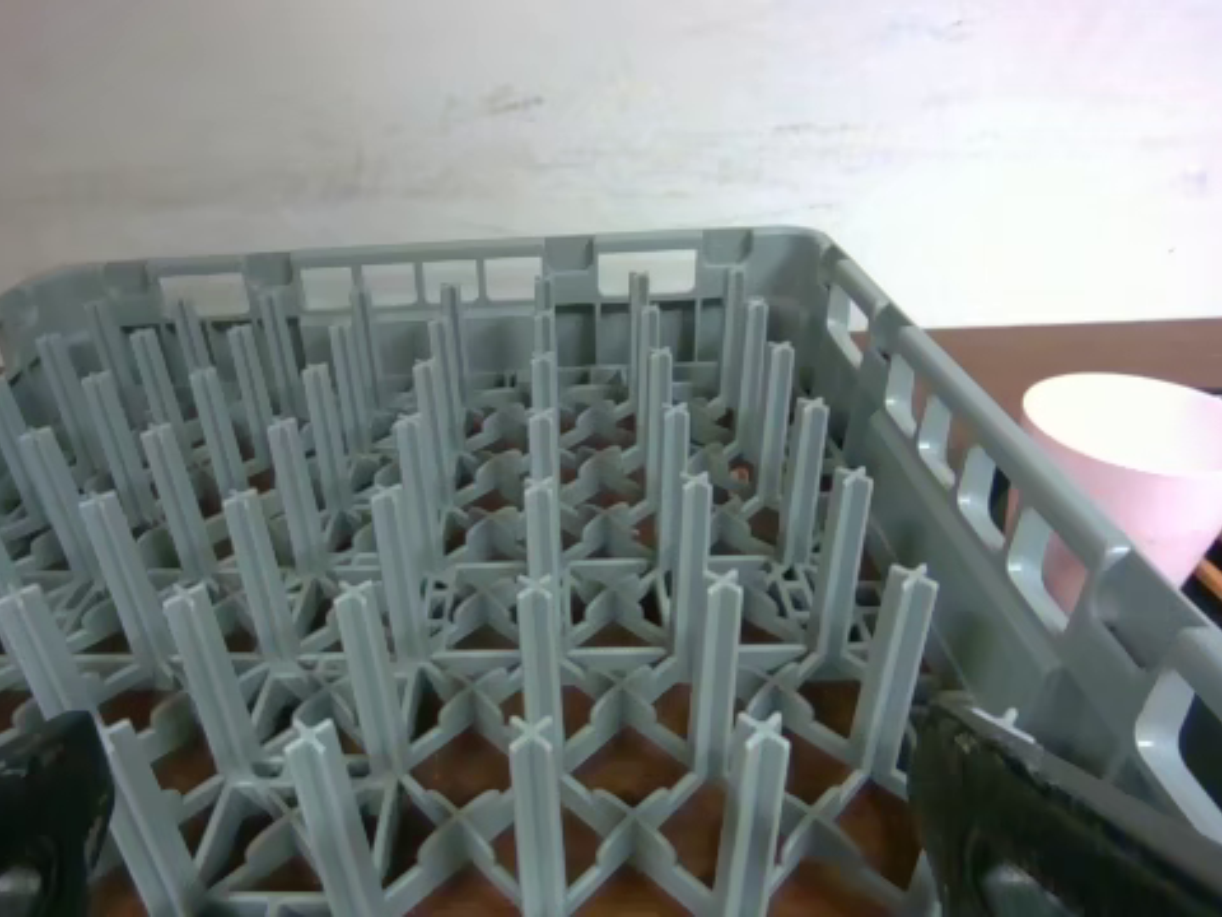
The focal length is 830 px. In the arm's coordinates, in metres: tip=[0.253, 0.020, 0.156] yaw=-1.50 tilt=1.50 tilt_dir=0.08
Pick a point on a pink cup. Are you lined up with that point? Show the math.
Pink cup: pixel (1162, 449)
Spot straight below the gripper: below the picture
Error right in the picture ~ 0.248 m
Error up in the picture ~ 0.214 m
Picture right, in the arm's axes = (cos(yaw), sin(yaw)) = (cos(-1.50), sin(-1.50)) = (0.071, -0.997)
Picture up, in the arm's axes = (-sin(yaw), cos(yaw)) = (0.997, 0.071)
Move = error right * picture right + error up * picture up = 0.248 * (0.071, -0.997) + 0.214 * (0.997, 0.071) = (0.231, -0.232) m
Target = tip + move = (0.253, 0.020) + (0.231, -0.232) = (0.484, -0.212) m
Distance to move = sqrt(0.231**2 + (-0.232)**2) = 0.327 m
Lined up (within 0.02 m)? 0.327 >= 0.02, so no
